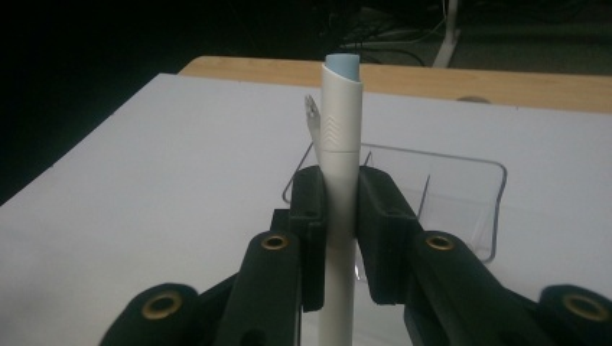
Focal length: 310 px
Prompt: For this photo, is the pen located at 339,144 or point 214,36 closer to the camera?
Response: the pen located at 339,144

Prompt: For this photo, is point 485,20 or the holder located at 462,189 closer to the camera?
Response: the holder located at 462,189

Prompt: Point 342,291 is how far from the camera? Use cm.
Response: roughly 9.2 centimetres

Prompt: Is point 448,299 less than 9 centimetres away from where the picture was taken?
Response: yes

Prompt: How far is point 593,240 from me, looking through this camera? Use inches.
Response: roughly 9.6 inches

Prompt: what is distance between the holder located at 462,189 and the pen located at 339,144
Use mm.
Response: roughly 258 millimetres

